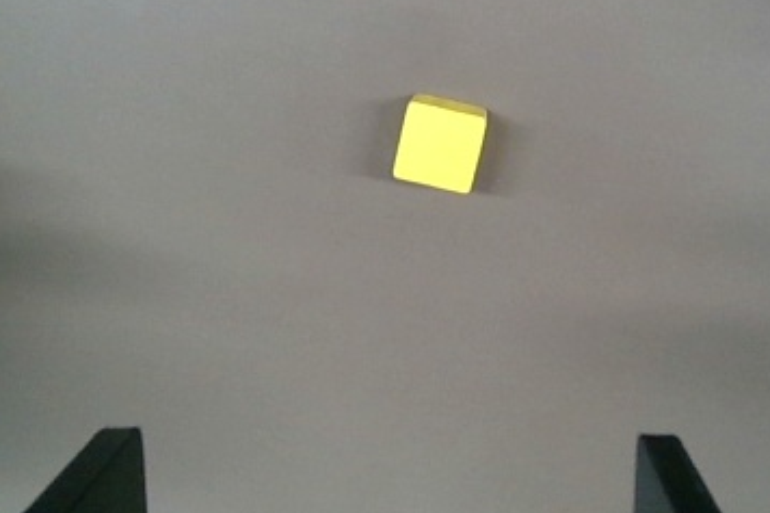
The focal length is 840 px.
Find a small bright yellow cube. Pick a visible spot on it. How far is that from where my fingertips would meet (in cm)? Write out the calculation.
Where the fingertips would meet: at (397, 455), depth ≈ 16.4 cm
Small bright yellow cube: at (444, 130), depth ≈ 51.7 cm
Forward = object depth − fingertip depth = 51.7 − 16.4 = 35.3 cm
Right of the fingertips ≈ 0.6 cm
Down from the fingertips ≈ -7.2 cm
Total distance = √(forward² + right² + down²) = √(35.3² + 0.6² + (-7.2)²) = 36.0 cm
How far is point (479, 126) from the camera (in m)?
0.52
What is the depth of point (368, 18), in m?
0.55
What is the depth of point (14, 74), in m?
0.57
